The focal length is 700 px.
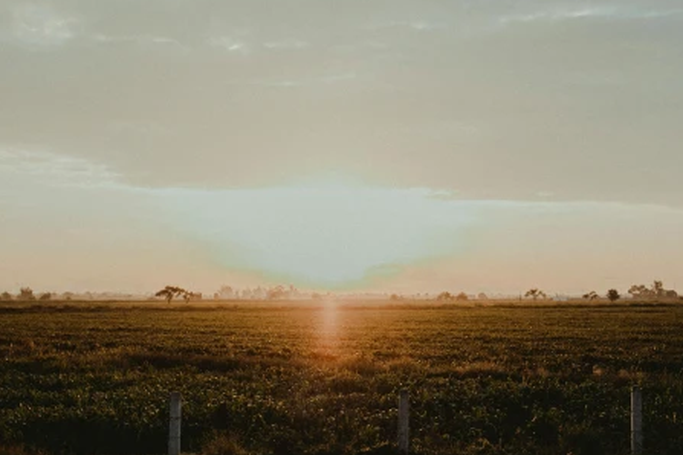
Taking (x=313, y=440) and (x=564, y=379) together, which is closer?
(x=313, y=440)

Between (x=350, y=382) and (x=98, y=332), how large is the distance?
109 ft

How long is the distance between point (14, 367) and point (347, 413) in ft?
51.4

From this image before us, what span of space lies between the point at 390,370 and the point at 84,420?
12.0m

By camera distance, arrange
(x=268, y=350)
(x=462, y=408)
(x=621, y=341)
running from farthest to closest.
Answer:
(x=621, y=341) > (x=268, y=350) > (x=462, y=408)

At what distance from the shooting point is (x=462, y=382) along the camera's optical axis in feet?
72.1

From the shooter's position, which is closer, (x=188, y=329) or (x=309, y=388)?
(x=309, y=388)

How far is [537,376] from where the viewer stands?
2353 centimetres

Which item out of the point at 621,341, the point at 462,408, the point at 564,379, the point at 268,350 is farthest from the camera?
the point at 621,341

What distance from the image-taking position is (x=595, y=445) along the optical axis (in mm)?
13355

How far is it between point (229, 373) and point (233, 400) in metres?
7.11

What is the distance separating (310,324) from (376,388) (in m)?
44.0

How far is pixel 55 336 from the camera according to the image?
43976mm

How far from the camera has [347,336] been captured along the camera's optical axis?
45782 mm

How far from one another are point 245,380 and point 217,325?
35.8 m

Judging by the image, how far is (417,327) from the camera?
2208 inches

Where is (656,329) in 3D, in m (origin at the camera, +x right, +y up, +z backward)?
(23.27, -7.63, -51.91)

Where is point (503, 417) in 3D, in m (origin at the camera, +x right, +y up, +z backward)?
(3.85, -4.56, -16.52)

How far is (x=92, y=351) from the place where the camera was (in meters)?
32.8

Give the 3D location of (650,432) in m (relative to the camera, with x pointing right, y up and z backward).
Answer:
(6.59, -4.41, -14.81)

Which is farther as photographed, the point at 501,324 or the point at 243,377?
the point at 501,324

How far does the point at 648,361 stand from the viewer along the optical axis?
2953cm

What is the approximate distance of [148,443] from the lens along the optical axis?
1475 centimetres
